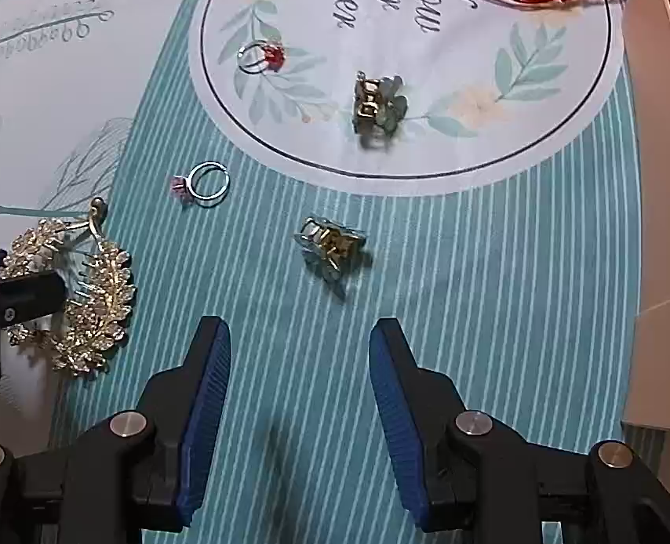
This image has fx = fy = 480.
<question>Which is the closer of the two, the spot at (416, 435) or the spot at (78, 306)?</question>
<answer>The spot at (416, 435).</answer>
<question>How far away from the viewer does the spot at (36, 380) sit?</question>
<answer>17.9 cm.</answer>
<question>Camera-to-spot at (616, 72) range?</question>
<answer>15.8 cm.</answer>
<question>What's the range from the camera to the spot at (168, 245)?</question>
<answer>18.0 cm.</answer>
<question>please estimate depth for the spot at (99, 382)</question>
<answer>17.3 cm.</answer>
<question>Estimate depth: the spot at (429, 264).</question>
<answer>15.8 cm.</answer>
